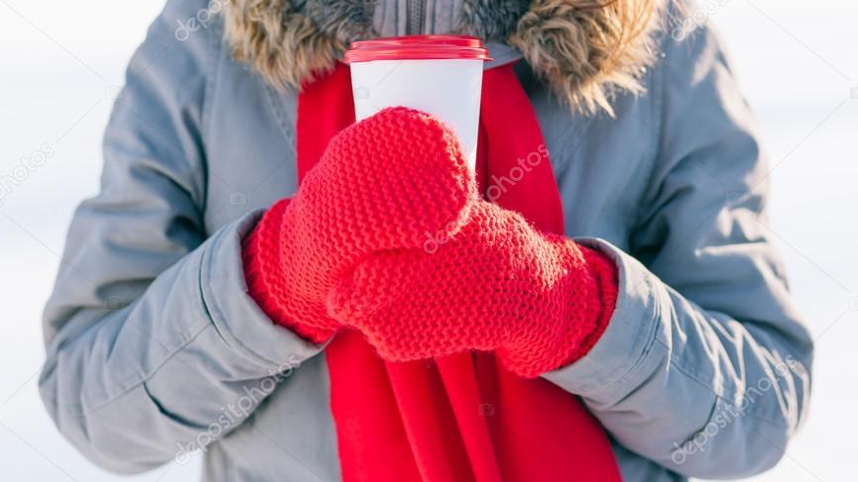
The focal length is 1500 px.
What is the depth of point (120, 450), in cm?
108.0
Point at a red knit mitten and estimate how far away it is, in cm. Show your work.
Position in the image: (484, 295)
Opposite edges: (329, 304), (617, 291)
Size in the image = √((617 − 329)² + (304 − 291)²) = 288 px
Physical size ≈ 18.1 cm
Depth = focal length × physical size ÷ size in the image = 1500 × 18.1 ÷ 288 = 94.3 cm
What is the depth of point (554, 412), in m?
1.061
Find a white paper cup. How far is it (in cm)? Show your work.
Position in the image: (422, 80)
Opposite edges: (346, 57), (481, 96)
Size in the image = √((481 − 346)² + (96 − 57)²) = 141 px
Physical size ≈ 9.0 cm
Depth = focal length × physical size ÷ size in the image = 1500 × 9.0 ÷ 141 = 95.7 cm
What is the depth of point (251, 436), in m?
1.096
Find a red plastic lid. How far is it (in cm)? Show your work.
Position in the image: (416, 48)
Opposite edges: (346, 50), (485, 47)
Size in the image = √((485 − 346)² + (50 − 47)²) = 139 px
Physical size ≈ 8.7 cm
Depth = focal length × physical size ÷ size in the image = 1500 × 8.7 ÷ 139 = 93.9 cm
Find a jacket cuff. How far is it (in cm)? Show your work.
Position in the image: (619, 334)
Opposite edges: (598, 403), (637, 261)
Size in the image = √((637 − 598)² + (403 − 261)²) = 147 px
Physical size ≈ 10.1 cm
Depth = focal length × physical size ÷ size in the image = 1500 × 10.1 ÷ 147 = 103.1 cm
